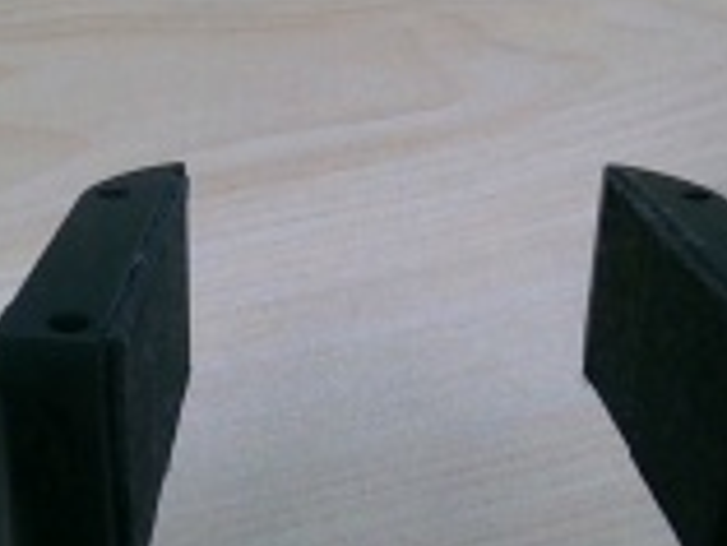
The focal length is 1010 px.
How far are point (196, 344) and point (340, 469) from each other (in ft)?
0.106

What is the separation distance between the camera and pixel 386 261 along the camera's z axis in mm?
180

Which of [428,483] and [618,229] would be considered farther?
[428,483]

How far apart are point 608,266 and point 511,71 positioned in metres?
0.104

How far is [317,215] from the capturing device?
184 mm

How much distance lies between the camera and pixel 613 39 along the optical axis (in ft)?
0.697

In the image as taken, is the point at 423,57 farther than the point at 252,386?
Yes

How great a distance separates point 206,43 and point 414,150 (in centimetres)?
4.9

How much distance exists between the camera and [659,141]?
0.199m

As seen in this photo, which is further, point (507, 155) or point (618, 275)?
point (507, 155)

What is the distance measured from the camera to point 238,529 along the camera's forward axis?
0.502 feet

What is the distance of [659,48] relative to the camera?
212mm

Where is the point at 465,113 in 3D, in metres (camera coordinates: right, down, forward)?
(0.020, -0.032, 0.199)

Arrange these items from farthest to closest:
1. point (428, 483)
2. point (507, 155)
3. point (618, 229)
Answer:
point (507, 155)
point (428, 483)
point (618, 229)

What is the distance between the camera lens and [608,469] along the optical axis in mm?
163

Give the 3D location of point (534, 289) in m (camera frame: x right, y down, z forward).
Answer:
(0.030, 0.003, 0.180)

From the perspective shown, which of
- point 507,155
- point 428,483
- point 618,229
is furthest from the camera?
point 507,155

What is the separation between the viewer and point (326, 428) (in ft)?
0.535

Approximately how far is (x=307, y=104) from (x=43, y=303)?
12.1cm

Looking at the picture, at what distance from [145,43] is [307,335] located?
7.4cm

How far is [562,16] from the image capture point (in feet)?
0.705

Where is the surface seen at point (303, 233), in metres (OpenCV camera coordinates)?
(-0.011, -0.007, 0.182)
